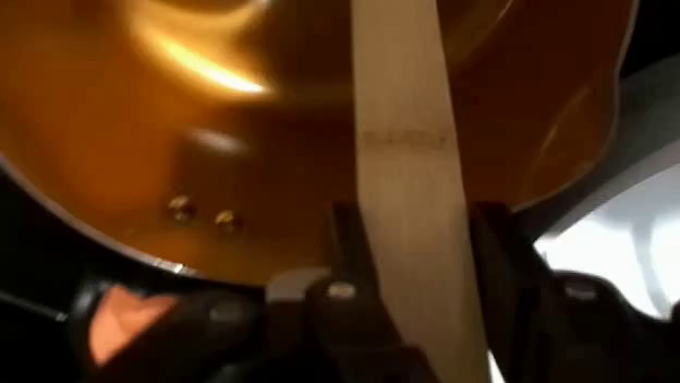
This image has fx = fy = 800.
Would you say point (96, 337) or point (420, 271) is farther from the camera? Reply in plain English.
My answer is point (96, 337).
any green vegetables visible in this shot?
No, there are no green vegetables in view.
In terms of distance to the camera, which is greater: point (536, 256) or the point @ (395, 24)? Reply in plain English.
It would be the point @ (395, 24).
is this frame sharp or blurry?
It's fairly blurry and soft, with dark areas around the edges.
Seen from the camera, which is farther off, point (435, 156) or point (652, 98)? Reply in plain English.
Point (652, 98) is further away.
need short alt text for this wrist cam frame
A pale, flat strip held in dark gripper fingers over a shiny copper-coloured pan.
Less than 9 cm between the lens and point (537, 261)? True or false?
false
